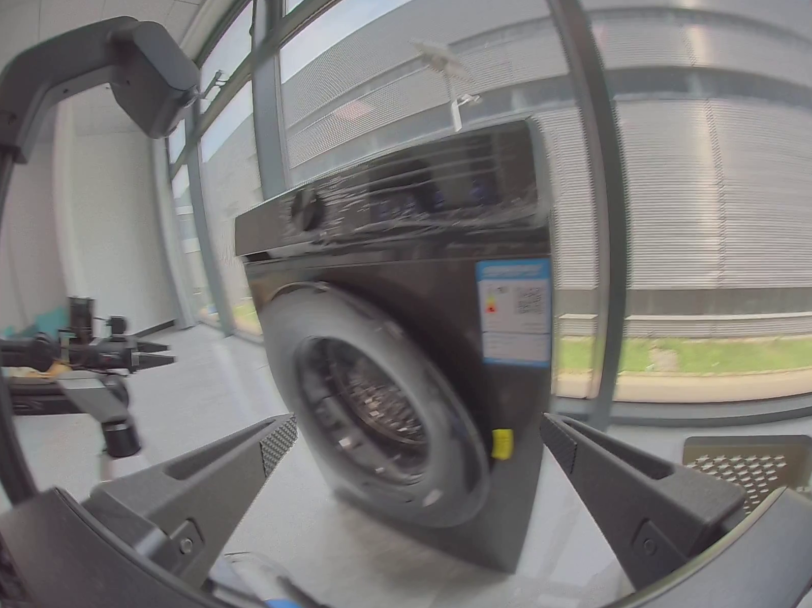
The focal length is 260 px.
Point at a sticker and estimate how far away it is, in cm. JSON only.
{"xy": [514, 288], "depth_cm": 23.4}
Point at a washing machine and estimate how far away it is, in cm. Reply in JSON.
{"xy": [399, 274], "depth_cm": 29.4}
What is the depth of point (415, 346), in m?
0.267
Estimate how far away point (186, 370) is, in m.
1.623
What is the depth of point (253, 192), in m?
1.545
